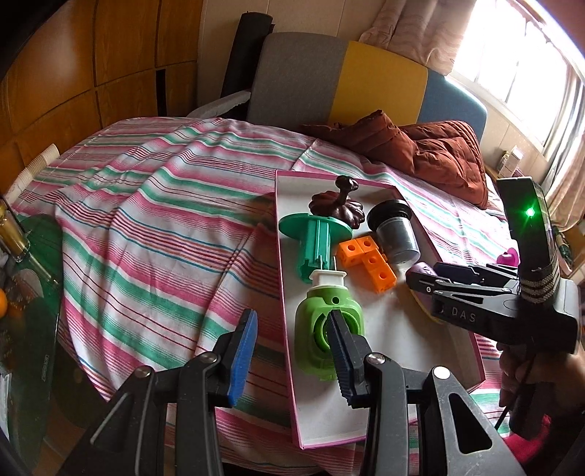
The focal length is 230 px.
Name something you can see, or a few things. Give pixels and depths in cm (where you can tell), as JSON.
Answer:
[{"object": "teal spool", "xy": [316, 238], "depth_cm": 20.0}, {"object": "pink-rimmed white tray", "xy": [388, 341], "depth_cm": 18.2}, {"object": "grey cup", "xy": [395, 231], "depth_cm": 22.1}, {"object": "brown ornament", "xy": [338, 207], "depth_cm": 23.3}, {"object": "purple patterned egg", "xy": [421, 271], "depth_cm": 19.6}, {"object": "glass table", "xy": [26, 330]}]

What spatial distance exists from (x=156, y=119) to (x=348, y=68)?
2.502ft

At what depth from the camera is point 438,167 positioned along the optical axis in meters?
0.40

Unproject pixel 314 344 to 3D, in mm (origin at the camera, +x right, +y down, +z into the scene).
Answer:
(16, 56, 136)

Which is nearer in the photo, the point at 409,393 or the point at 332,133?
the point at 409,393

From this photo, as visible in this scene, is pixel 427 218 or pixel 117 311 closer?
pixel 117 311

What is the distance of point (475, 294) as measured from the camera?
0.389 feet

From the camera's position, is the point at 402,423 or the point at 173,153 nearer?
the point at 402,423

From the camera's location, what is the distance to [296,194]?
29.5cm

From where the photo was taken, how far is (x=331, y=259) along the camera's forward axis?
0.22 metres

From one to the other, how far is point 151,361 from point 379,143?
1.631 feet

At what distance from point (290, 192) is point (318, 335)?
209 millimetres

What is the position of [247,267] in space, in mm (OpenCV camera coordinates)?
(-41, 11, 212)

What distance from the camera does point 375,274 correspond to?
0.676 ft

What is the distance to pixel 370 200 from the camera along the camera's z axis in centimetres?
31.6

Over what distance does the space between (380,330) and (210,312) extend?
0.15m

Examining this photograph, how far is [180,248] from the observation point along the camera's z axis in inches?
8.62

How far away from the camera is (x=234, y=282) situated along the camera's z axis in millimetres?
196
